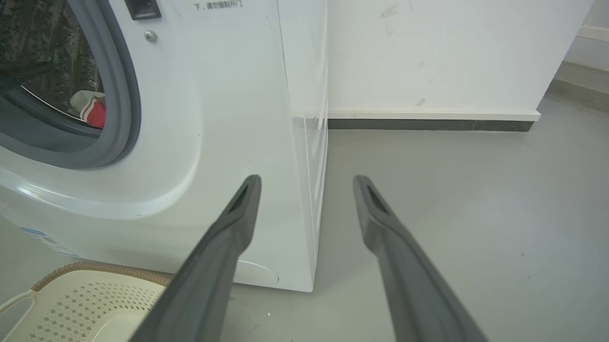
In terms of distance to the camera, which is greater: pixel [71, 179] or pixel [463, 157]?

Pixel [463, 157]

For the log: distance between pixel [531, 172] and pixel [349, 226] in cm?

56.0 centimeters

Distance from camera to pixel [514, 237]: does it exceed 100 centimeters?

Nope

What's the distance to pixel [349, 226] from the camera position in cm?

56.8 centimeters

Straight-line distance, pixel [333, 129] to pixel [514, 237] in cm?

60.0 centimeters

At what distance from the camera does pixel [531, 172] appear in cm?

64.2 centimeters

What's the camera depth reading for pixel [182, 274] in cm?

6.3 centimeters

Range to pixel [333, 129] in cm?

88.0 centimeters

